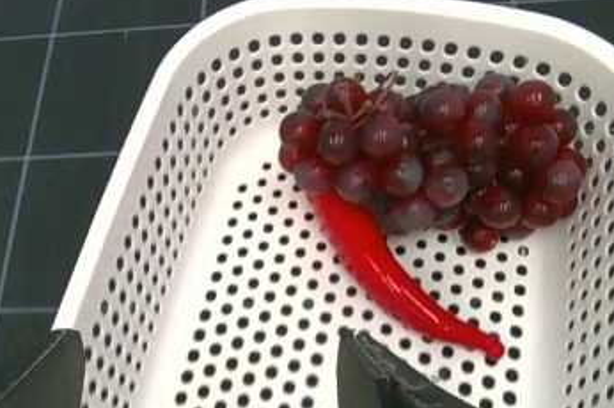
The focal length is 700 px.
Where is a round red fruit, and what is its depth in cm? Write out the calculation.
Location: (336, 146)
Endpoints: (338, 119), (338, 165)
Span in the image = 165 − 119 = 46 px
Actual span ≈ 2.1 cm
Depth = focal length × actual span ÷ span in the image = 700 × 2.1 ÷ 46 = 32.0 cm
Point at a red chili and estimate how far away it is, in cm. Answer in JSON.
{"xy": [352, 227], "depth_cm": 35.6}
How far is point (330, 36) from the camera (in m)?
0.371
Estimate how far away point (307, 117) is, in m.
0.326
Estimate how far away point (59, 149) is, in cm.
44.9
